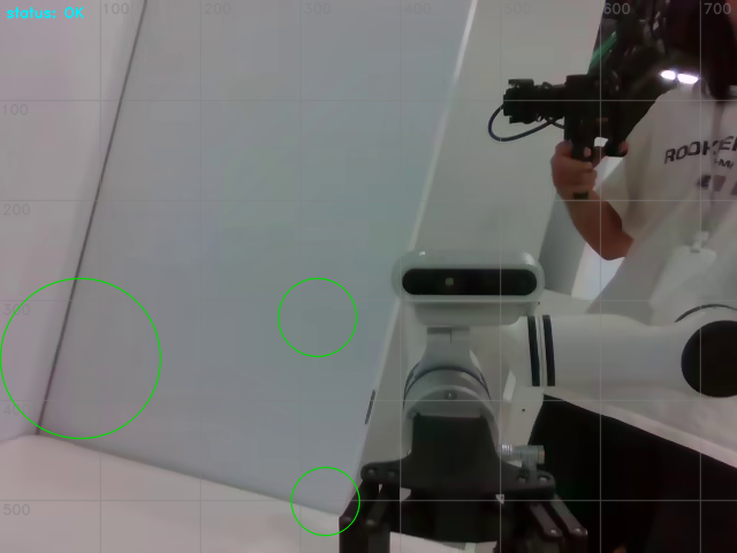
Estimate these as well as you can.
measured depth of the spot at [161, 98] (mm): 852
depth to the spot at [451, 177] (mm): 2034
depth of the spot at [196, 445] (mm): 850
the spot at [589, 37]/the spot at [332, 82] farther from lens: spot at [589, 37]
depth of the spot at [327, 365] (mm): 856
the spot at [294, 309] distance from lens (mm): 855
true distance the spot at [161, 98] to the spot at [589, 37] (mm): 1552
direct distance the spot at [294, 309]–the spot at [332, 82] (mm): 280
